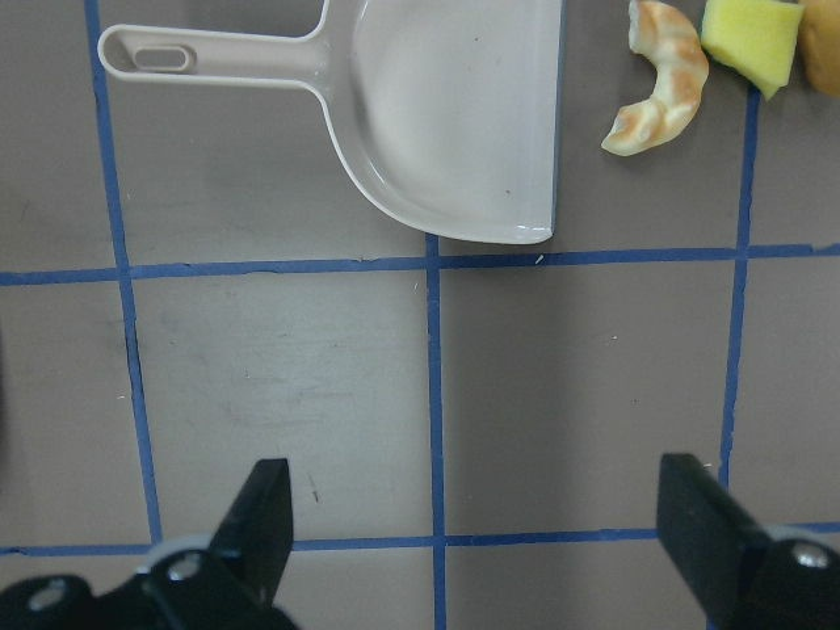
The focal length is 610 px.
Query: Side of the dustpan handle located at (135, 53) with respect to the end effector: left or right?
Result: left
Query: Project the fingertip-to-dustpan handle vector onto the approach axis: how long is it? I need it in centimeters.
Result: 24.5
Query: State the up/down offset of the dustpan handle from the gripper's pointing line in the gripper's frame. I need it in centimeters.
Result: up by 14.9
